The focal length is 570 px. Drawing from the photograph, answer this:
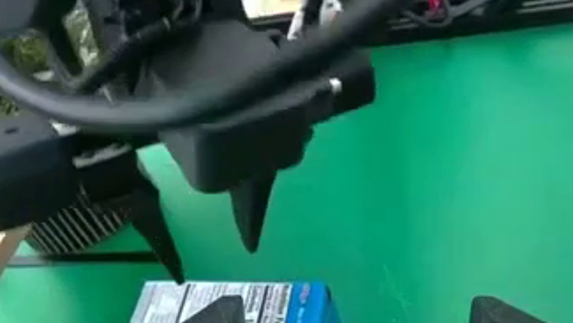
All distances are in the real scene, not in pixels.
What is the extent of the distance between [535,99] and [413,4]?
190 millimetres

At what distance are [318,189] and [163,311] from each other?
0.193 m

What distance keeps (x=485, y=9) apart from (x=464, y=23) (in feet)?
0.078

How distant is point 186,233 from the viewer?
1.582 ft

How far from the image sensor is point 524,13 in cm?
57.5

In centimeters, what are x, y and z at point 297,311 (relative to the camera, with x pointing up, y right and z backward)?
(-8.4, 0.6, -31.3)

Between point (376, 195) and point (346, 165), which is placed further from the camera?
point (346, 165)

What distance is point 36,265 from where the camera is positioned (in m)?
0.499

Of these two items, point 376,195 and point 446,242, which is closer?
point 446,242

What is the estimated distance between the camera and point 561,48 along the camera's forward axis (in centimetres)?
54.0

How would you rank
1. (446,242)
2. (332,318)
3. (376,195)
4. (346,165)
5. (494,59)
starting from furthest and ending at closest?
(494,59)
(346,165)
(376,195)
(446,242)
(332,318)

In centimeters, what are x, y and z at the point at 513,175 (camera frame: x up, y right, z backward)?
(-1.1, 17.7, -44.0)

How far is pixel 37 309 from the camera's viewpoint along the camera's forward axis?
1.509 ft

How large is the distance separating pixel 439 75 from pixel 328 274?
248mm

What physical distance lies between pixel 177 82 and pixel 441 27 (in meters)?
0.453

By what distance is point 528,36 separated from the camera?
1.863ft

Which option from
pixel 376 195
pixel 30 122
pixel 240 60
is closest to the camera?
pixel 240 60

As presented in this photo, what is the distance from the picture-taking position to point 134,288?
0.451 m

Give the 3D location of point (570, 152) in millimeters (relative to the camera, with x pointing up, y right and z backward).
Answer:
(7, 223, -442)

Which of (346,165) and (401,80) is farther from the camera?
(401,80)

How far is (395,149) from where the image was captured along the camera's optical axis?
49.5 cm

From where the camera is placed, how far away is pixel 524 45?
56.0 cm
